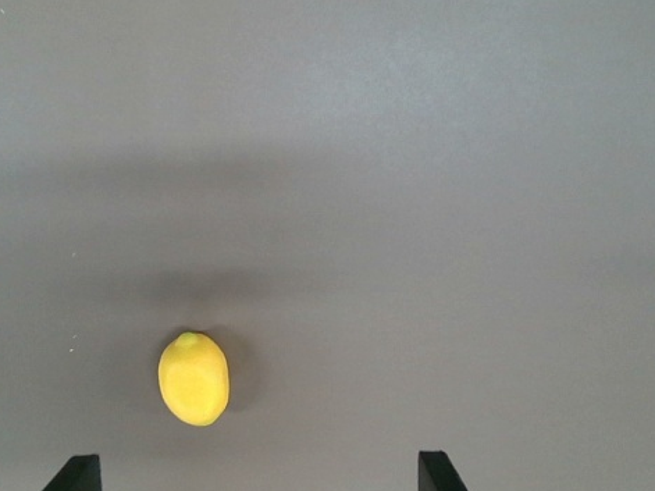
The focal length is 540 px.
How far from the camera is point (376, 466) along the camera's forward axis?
55.4 cm

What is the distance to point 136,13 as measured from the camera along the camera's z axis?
1.484ft

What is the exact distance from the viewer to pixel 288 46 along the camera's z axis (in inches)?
18.22

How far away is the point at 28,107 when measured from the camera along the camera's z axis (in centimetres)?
46.5

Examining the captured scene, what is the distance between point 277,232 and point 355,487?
0.284 meters

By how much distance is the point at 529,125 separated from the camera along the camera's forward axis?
1.589 feet

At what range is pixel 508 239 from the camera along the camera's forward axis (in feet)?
1.660

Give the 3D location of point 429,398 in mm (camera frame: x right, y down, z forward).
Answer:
(101, 153, 539)

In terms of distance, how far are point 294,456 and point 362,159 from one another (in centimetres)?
31.0

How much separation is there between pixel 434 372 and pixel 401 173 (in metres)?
0.198

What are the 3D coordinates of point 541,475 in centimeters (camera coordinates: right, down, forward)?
(22.3, 23.9, 56.2)

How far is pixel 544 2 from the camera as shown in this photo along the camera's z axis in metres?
0.463

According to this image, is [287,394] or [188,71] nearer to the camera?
[188,71]

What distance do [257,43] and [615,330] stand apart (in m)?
0.426

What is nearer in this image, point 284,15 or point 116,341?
point 284,15

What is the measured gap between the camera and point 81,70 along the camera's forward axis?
46.0cm

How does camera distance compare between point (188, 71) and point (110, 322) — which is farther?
point (110, 322)

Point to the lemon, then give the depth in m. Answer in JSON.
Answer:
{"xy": [193, 377], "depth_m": 0.471}
